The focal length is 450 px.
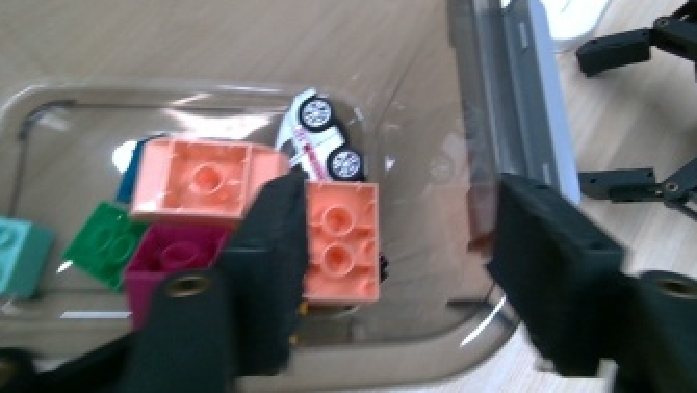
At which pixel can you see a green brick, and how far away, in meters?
(109, 242), 0.207 meters

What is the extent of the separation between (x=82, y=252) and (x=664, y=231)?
31.6 cm

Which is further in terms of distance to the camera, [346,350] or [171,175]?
[171,175]

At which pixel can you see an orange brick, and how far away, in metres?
(204, 179), 0.184 metres

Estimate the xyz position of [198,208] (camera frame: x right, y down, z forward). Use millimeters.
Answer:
(-59, 5, 180)

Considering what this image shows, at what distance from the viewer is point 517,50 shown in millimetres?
158

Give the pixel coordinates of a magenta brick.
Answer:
[167,254]

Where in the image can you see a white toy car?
(325, 142)

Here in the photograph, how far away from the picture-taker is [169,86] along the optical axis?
0.256m

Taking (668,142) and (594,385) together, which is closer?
(594,385)

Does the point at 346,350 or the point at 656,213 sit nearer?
the point at 346,350

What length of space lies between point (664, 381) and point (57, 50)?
0.301 meters

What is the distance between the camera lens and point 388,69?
0.906ft

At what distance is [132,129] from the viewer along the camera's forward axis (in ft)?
0.807

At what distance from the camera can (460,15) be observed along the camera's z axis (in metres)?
0.152

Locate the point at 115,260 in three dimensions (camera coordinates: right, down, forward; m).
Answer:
(-0.103, 0.028, 0.204)

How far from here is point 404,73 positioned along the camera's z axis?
21.3 centimetres

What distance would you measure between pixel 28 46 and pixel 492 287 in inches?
10.98

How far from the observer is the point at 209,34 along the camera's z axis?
0.882 feet

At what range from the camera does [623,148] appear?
0.279 meters

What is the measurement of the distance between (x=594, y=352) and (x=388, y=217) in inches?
6.34
